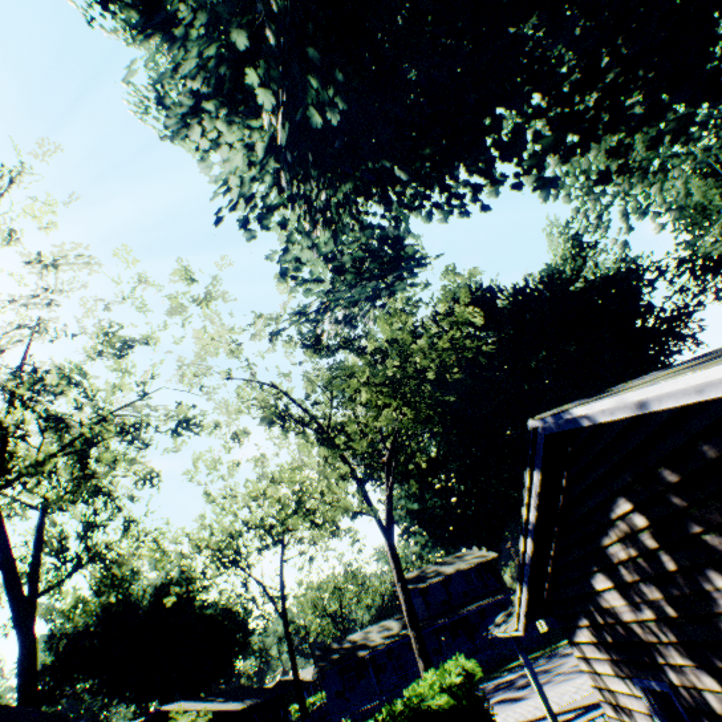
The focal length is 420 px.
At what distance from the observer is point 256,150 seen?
20.9 feet

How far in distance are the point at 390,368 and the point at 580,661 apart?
1650cm

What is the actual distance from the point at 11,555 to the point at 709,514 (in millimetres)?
20067

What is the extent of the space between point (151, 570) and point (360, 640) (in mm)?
30159

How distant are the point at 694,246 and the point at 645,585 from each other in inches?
1235

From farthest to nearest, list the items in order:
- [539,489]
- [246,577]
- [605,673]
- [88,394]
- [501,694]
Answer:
[246,577], [501,694], [88,394], [605,673], [539,489]

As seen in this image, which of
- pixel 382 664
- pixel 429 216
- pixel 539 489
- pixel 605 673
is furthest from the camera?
pixel 382 664

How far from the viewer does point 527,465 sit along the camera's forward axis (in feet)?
19.3

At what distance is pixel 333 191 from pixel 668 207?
8.04 m

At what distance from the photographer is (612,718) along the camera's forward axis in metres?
7.38

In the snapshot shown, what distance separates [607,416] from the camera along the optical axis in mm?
4010

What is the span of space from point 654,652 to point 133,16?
1115 cm

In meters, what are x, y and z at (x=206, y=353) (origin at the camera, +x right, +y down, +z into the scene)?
(-6.95, -0.31, 19.15)

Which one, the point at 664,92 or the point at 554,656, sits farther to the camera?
the point at 554,656

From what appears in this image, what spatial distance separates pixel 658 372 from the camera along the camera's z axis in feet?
18.2

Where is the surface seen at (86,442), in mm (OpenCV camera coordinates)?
(-10690, 3198, 16586)

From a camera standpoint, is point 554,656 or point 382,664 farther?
point 382,664

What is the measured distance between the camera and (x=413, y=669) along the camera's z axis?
36559mm

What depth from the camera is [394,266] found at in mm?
9911

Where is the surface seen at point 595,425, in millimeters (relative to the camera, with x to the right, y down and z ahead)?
(2836, 782, 5119)

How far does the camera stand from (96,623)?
181 ft

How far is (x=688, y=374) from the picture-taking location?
2895 millimetres

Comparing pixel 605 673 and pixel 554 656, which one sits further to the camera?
pixel 554 656
